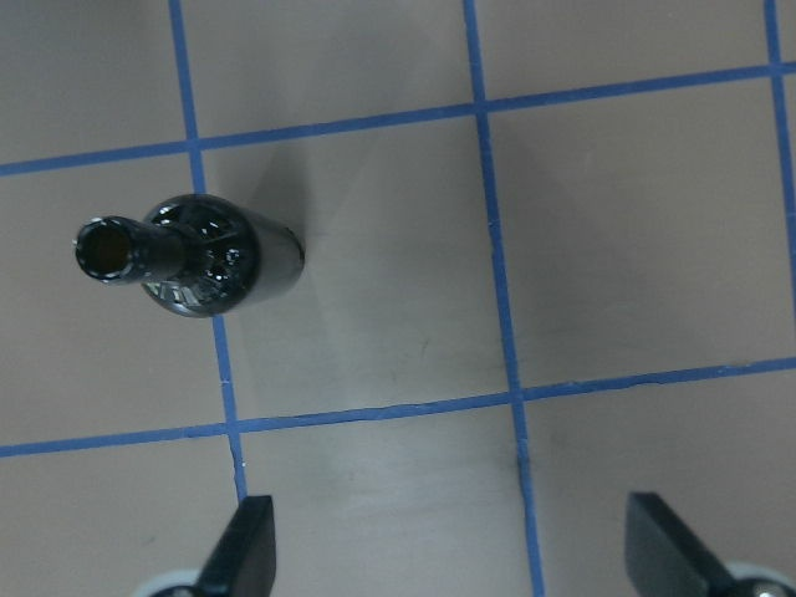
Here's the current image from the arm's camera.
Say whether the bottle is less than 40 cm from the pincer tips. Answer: yes
